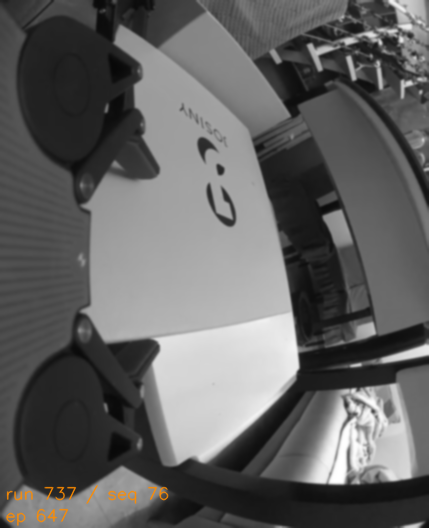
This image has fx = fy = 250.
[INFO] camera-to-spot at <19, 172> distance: 3.4 centimeters.
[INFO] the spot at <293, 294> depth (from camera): 100.2 centimeters.
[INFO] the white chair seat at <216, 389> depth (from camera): 21.3 centimeters.
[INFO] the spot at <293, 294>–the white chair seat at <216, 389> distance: 85.6 centimeters.
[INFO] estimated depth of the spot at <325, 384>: 36.7 centimeters.
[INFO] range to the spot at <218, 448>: 18.7 centimeters.
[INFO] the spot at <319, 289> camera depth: 177.5 centimeters.
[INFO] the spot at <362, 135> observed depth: 48.1 centimeters.
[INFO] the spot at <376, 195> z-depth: 46.1 centimeters.
